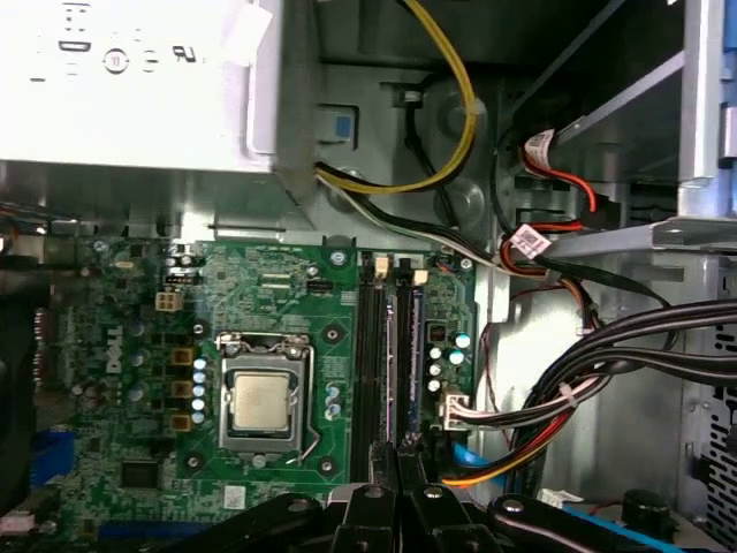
Distance of the spot at (x=276, y=257) from the lens?
about 25.7 cm

Distance of the spot at (x=247, y=214) from the lens?
about 20.9 cm

Distance of the spot at (x=181, y=265) from the lens?
about 25.5 cm

Distance of the spot at (x=118, y=199) from the lens?
about 17.7 cm

